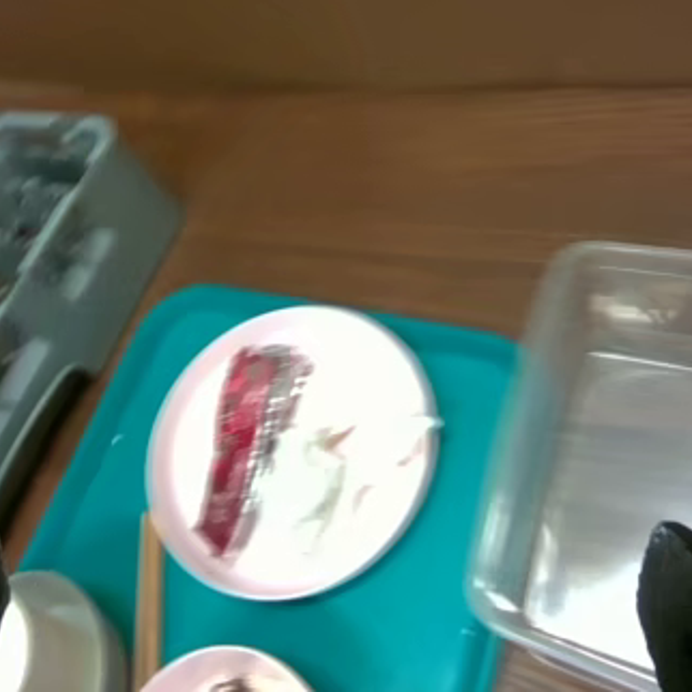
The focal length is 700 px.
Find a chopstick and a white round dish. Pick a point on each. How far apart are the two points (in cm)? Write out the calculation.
Chopstick: pixel (149, 544), depth ≈ 44.3 cm
White round dish: pixel (364, 392), depth ≈ 44.1 cm
Gap in the image plane ≈ 16.8 cm
Depth gap = 44.3 - 44.1 = 0.2 cm
Straight-line distance = √(gap in the image plane² + depth gap²) = √(16.8² + 0.2²) = 16.8 cm
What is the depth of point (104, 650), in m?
0.387
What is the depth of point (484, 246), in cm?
48.0
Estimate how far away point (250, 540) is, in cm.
41.8
